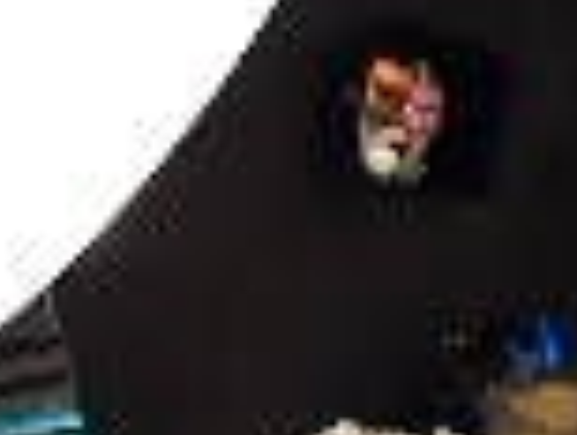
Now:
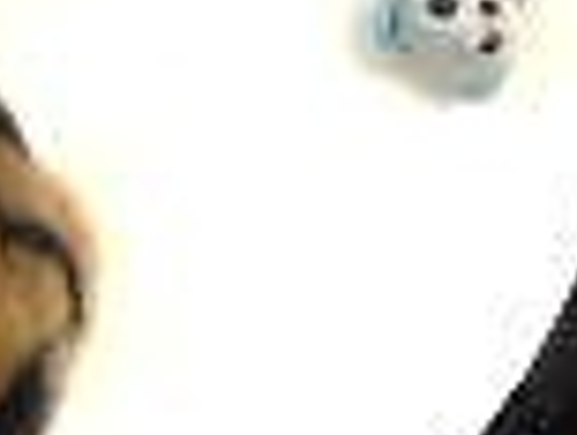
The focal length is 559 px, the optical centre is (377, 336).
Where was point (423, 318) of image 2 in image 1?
[40, 42]
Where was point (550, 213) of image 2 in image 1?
out of view
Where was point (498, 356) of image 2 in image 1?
[152, 95]
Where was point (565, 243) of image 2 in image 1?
out of view
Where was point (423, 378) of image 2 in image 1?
[43, 113]
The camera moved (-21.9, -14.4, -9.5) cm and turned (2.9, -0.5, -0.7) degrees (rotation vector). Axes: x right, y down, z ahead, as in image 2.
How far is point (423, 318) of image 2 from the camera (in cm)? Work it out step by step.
Match in image 1: (40, 42)
Lens distortion: too large to triangulate
Depth: about 37.1 cm
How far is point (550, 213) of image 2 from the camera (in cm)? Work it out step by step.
Match in image 1: out of view, so can't triangulate
Depth: about 40.3 cm
